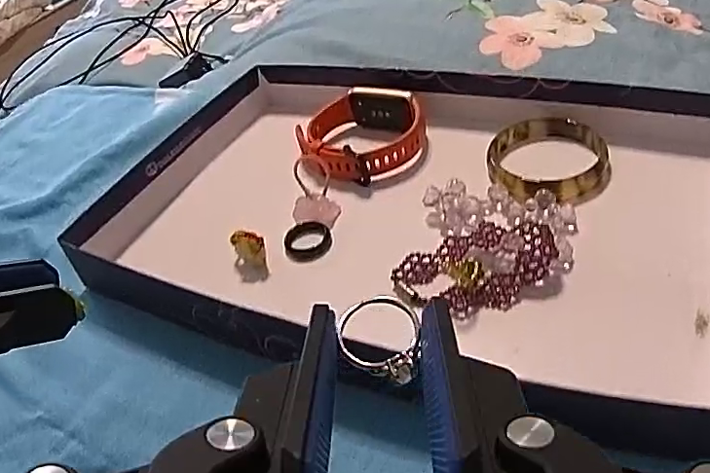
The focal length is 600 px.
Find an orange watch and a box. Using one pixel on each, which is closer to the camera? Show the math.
Orange watch: pixel (373, 110), depth ≈ 34.2 cm
Box: pixel (639, 351), depth ≈ 19.5 cm
Compare the depths: 19.5 < 34.2
Answer: box
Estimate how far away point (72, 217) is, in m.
0.333
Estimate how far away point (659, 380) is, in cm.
18.3
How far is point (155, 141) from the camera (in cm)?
39.0
